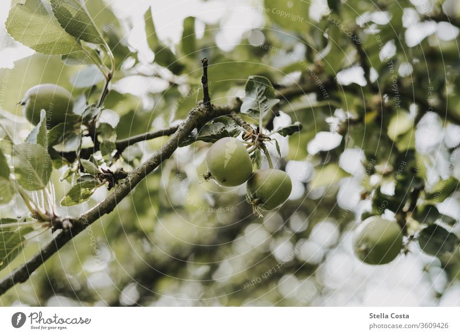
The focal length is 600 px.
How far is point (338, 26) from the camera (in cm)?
56.8
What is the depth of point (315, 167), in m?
0.64
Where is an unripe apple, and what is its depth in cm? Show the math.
Pixel: (48, 103)
Endpoints: (21, 104), (73, 103)
Apparent size = √((73 - 21)² + (104 - 103)²) = 52 px
Physical size ≈ 3.9 cm
Distance from the camera = focal length · physical size / apparent size = 600 · 3.9 / 52 = 45.0 cm
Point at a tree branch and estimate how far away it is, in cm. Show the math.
Pixel: (143, 138)
Endpoints: (116, 146), (178, 127)
Apparent size = √((178 - 116)² + (146 - 127)²) = 65 px
Physical size ≈ 5.0 cm
Distance from the camera = focal length · physical size / apparent size = 600 · 5.0 / 65 = 46.2 cm
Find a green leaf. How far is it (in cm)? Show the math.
Pixel: (159, 48)
Endpoints: (144, 14), (175, 73)
Apparent size = √((175 - 144)² + (73 - 14)²) = 67 px
Physical size ≈ 6.4 cm
Distance from the camera = focal length · physical size / apparent size = 600 · 6.4 / 67 = 57.3 cm
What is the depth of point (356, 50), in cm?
58.2
